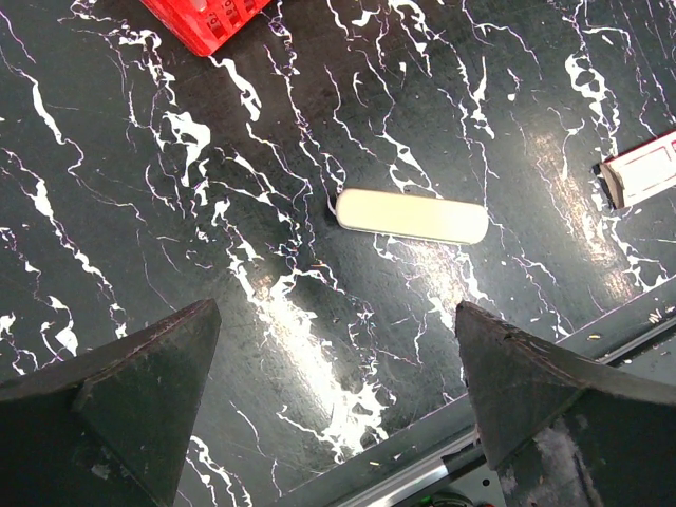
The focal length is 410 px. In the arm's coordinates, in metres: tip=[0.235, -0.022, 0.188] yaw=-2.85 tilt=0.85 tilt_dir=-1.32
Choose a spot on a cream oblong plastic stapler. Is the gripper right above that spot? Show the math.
Cream oblong plastic stapler: at (405, 216)
Going straight down, the gripper lands at: (327, 278)
Error right in the image ≈ 0.051 m
Error up in the image ≈ 0.045 m
Image right, in the arm's axes = (cos(yaw), sin(yaw)) = (cos(-2.85), sin(-2.85)) = (-0.958, -0.287)
Image up, in the arm's axes = (-sin(yaw), cos(yaw)) = (0.287, -0.958)
Move = error right × image right + error up × image up = 0.051 × (-0.958, -0.287) + 0.045 × (0.287, -0.958) = (-0.036, -0.058) m
New position = tip + move = (0.235, -0.022) + (-0.036, -0.058) = (0.199, -0.080) m
Distance to move = √((-0.036)² + (-0.058)²) = 0.068 m
Lined up (within 0.02 m)? 0.068 ≥ 0.02, so no
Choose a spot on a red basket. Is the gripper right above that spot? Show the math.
Red basket: at (203, 23)
Going straight down, the gripper lands at: (327, 278)
Error right in the image ≈ -0.081 m
Error up in the image ≈ 0.164 m
Image right, in the arm's axes = (cos(yaw), sin(yaw)) = (cos(-2.85), sin(-2.85)) = (-0.958, -0.287)
Image up, in the arm's axes = (-sin(yaw), cos(yaw)) = (0.287, -0.958)
Move = error right × image right + error up × image up = -0.081 × (-0.958, -0.287) + 0.164 × (0.287, -0.958) = (0.125, -0.134) m
New position = tip + move = (0.235, -0.022) + (0.125, -0.134) = (0.360, -0.156) m
Distance to move = √(0.125² + (-0.134)²) = 0.183 m
Lined up (within 0.02 m)? 0.183 ≥ 0.02, so no
